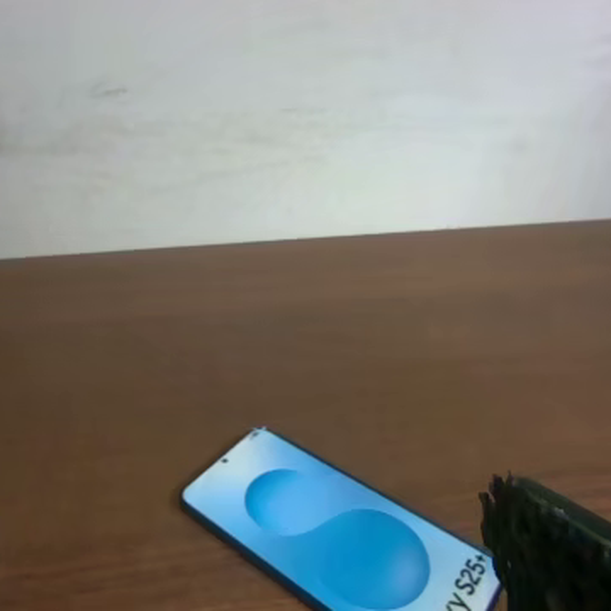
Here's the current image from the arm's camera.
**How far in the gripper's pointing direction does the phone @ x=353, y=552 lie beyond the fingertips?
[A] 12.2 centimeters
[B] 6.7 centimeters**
A

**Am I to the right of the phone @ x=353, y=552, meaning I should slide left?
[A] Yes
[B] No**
B

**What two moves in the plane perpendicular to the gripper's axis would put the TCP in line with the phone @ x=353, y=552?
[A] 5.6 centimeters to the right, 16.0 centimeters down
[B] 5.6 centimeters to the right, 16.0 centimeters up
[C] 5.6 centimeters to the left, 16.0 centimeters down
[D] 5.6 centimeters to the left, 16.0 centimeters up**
A

